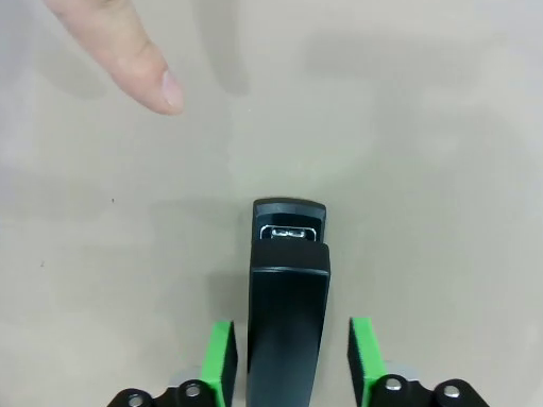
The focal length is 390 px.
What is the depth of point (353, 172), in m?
0.170
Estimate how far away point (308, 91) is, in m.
0.159
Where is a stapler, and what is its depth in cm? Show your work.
Position in the image: (287, 341)
Edge pixels: (249, 318), (324, 322)
Apparent size = sqrt((324 - 249)^2 + (322 - 318)^2) = 75 px
Physical size: about 2.7 cm
Depth = focal length * physical size / apparent size = 390 * 2.7 / 75 = 14.0 cm
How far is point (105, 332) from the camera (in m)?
0.193
